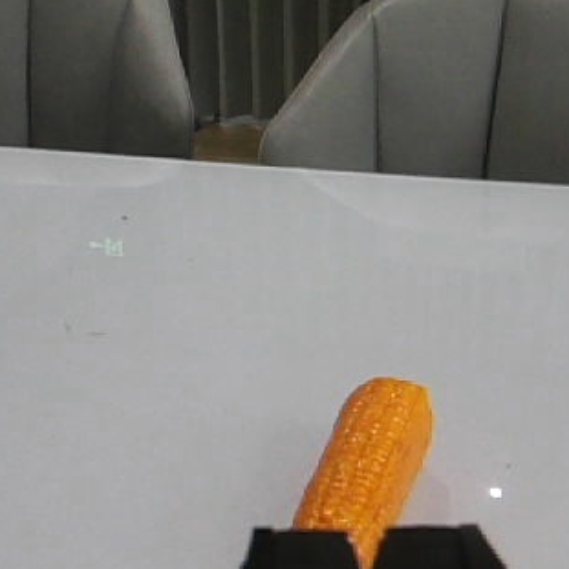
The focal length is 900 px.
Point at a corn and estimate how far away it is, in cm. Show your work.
Pixel: (372, 456)
Opposite edges: (326, 447), (411, 487)
Apparent size = √((411 − 326)² + (487 − 447)²) = 94 px
Physical size ≈ 4.2 cm
Distance = focal length × physical size ÷ apparent size = 900 × 4.2 ÷ 94 = 40.2 cm
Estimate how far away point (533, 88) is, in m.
1.01
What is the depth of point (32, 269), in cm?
66.8
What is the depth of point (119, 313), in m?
0.60
